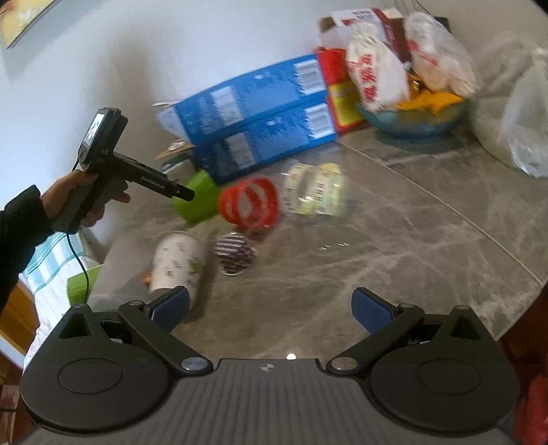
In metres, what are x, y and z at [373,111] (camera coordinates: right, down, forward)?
(0.185, -0.215, 0.405)

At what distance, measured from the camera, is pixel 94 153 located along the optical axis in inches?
9.17

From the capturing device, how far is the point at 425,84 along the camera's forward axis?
1.281ft

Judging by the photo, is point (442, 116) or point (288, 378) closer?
point (288, 378)

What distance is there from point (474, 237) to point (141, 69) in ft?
2.851

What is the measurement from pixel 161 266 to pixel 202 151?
0.321 m

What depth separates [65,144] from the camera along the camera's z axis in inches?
24.53

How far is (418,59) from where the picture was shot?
13.04 inches

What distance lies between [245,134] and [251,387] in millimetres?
522

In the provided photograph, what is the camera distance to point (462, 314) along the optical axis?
0.070 m

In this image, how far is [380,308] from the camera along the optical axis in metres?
0.097

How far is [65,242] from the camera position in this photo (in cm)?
69.2

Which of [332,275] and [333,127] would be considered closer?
[332,275]

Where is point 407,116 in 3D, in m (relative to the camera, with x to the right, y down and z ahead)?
(0.229, -0.190, 0.356)

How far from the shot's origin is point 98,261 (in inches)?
33.24

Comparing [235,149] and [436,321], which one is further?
[235,149]

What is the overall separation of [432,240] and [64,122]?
39.60 inches

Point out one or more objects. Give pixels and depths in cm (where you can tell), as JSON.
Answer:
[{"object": "green cup", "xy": [197, 200]}, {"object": "dark dotted paper cup", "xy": [234, 253], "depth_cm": 29.6}, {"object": "white printed paper cup", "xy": [176, 263], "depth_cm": 27.4}]
